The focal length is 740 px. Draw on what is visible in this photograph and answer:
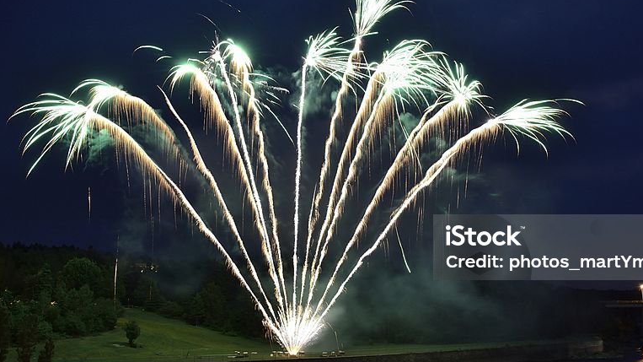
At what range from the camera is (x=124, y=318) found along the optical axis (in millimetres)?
66506

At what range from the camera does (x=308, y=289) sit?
7709 centimetres

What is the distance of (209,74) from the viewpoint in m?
36.3

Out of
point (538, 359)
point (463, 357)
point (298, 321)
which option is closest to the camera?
point (298, 321)

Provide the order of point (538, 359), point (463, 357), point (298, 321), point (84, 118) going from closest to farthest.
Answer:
point (84, 118) < point (298, 321) < point (463, 357) < point (538, 359)

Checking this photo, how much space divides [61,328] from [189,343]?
34.3 ft

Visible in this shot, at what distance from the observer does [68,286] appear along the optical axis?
74317 mm

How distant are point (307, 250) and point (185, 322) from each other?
42.2 m

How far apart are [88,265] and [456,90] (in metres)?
52.6

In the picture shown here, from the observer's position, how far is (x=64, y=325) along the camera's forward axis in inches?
2024

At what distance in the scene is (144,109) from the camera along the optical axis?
3395 cm

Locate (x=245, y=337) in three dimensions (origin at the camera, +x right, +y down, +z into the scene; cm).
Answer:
(-740, 1525, 7339)

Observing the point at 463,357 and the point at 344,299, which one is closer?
the point at 463,357

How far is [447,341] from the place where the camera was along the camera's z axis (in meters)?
78.4

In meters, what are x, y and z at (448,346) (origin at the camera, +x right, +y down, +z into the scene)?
(11.83, 15.33, 68.93)

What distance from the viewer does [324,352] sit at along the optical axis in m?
52.5

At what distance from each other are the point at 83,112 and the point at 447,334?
55.5 meters

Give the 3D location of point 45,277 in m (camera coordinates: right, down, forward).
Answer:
(-25.56, 8.90, 70.19)

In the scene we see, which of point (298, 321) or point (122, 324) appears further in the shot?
point (122, 324)

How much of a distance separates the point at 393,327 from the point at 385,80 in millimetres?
45827

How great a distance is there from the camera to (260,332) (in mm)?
73393

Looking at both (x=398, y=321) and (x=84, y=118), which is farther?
(x=398, y=321)

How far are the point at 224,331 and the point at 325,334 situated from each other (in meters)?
10.2
